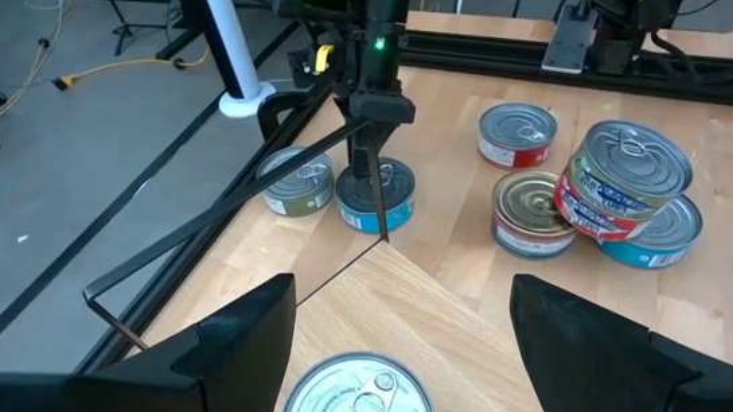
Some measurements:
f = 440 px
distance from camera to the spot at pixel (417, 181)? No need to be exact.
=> 0.51 m
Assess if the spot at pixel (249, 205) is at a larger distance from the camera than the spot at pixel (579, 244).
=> Yes
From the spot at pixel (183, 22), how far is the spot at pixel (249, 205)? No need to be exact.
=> 3.23 m
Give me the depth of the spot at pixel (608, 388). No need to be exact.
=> 0.07 m
